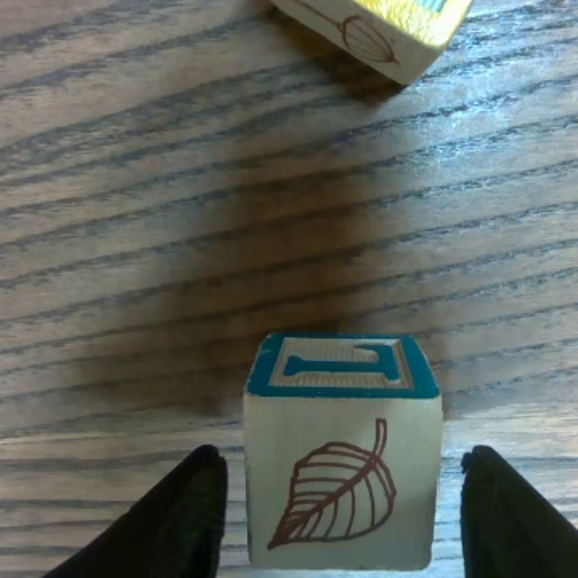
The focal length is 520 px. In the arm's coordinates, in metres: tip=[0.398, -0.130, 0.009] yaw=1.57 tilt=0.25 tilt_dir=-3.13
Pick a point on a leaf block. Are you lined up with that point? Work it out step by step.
Leaf block: pixel (345, 421)
Going straight down, the gripper lands at: (332, 475)
Offset right in the image ≈ 0.002 m
Offset up in the image ≈ 0.019 m
Image right, in the arm's axes = (cos(yaw), sin(yaw)) = (cos(1.57), sin(1.57)) = (0.001, 1.000)
Image up, in the arm's axes = (-sin(yaw), cos(yaw)) = (-1.000, 0.001)
Move = offset right · image right + offset up · image up = 0.002 · (0.001, 1.000) + 0.019 · (-1.000, 0.001) = (-0.019, 0.002) m
Goal = tip + move = (0.398, -0.130) + (-0.019, 0.002) = (0.379, -0.128) m
Distance to move = √((-0.019)² + 0.002²) = 0.019 m
Lined up (within 0.02 m)? 0.019 < 0.02, so yes
